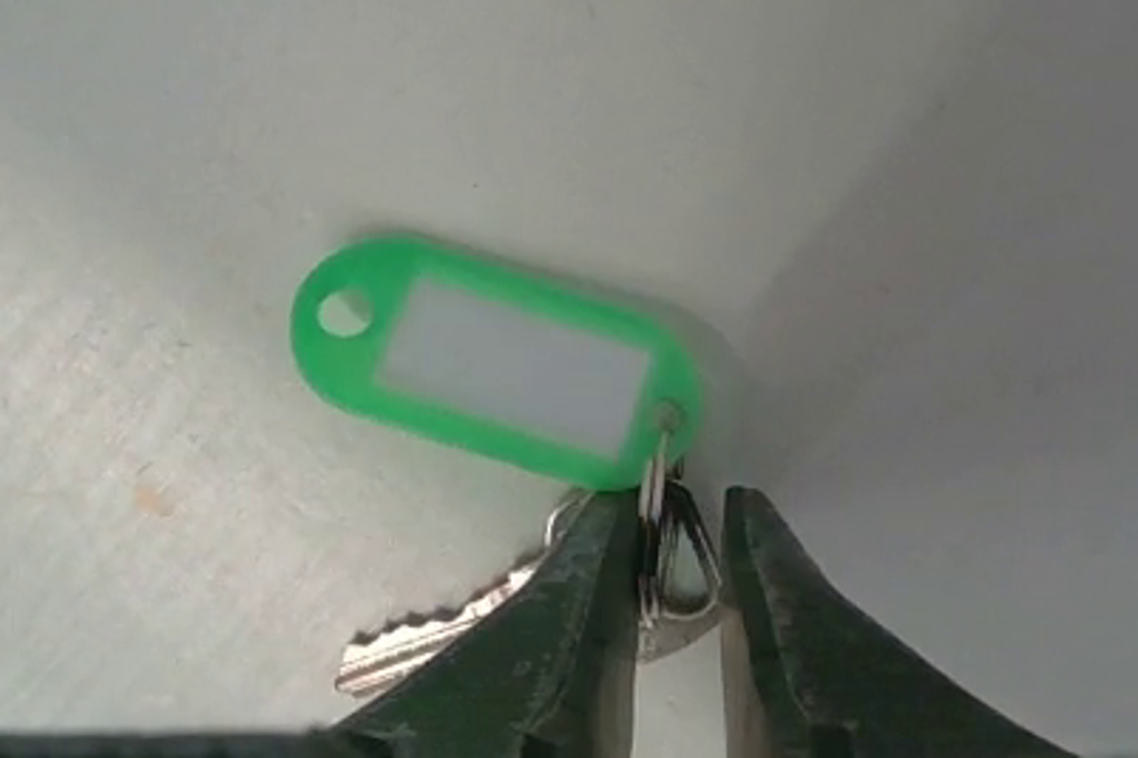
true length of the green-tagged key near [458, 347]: 5.1 cm.
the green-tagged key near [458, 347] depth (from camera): 15.1 cm.
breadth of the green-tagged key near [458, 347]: 2.3 cm.
